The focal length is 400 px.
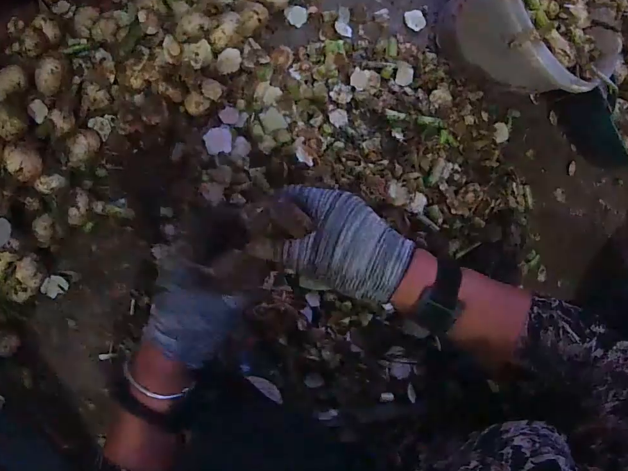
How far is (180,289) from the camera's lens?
300 millimetres

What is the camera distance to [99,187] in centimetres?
51.4

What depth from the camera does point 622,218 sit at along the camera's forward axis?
2.712ft

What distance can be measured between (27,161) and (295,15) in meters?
0.464

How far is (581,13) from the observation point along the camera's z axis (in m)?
0.416

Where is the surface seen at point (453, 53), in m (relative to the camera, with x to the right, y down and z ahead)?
(0.246, -0.304, 0.596)

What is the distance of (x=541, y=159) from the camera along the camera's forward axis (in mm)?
728

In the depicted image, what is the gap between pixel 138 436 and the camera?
0.281m

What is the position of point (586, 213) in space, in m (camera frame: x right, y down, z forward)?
(0.640, -0.031, 0.764)

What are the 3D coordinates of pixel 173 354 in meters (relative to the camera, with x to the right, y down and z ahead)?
(-0.108, 0.096, 0.287)

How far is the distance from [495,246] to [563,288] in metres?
0.283

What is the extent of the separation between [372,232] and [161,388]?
216 millimetres

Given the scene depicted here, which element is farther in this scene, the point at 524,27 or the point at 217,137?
the point at 217,137

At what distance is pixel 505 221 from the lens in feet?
2.196

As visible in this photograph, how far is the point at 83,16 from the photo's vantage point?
1.379 feet

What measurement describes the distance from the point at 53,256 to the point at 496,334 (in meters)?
0.594

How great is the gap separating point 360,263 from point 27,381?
612 mm

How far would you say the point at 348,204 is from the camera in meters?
0.311

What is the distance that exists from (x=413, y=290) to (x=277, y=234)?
115 mm
